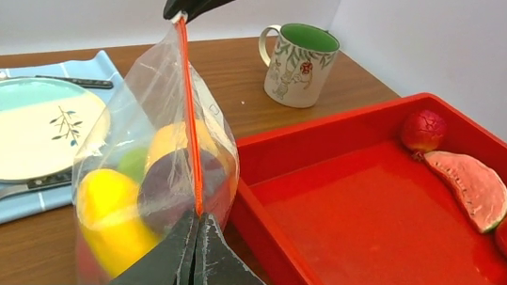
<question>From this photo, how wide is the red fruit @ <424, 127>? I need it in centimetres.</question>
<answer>about 6.1cm</answer>
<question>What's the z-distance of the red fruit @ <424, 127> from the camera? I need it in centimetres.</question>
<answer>about 56.5cm</answer>
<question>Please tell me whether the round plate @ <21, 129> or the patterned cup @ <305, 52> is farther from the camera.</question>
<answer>the patterned cup</answer>
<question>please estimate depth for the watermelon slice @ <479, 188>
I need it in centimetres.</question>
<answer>about 51.8cm</answer>
